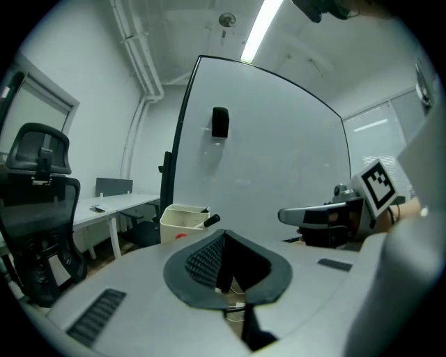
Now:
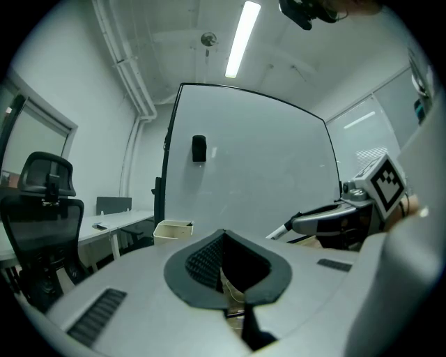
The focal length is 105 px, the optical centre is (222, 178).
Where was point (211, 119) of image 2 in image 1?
[233, 94]
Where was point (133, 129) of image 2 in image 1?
[138, 109]
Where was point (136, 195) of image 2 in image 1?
[138, 178]
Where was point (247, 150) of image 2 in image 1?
[270, 133]
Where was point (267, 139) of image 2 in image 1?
[290, 124]
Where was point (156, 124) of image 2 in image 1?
[162, 105]
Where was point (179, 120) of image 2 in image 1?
[196, 92]
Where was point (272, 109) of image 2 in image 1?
[295, 95]
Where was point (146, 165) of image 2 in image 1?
[149, 147]
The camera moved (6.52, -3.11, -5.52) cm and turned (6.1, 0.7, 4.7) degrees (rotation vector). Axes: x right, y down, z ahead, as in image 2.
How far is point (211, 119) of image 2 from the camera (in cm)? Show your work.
Same point in image 1: (233, 94)
Lens distortion: too large to triangulate
Depth ≈ 45.9 cm
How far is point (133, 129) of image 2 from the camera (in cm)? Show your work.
Same point in image 1: (138, 109)
Lens distortion: too large to triangulate
Depth ≈ 172.1 cm
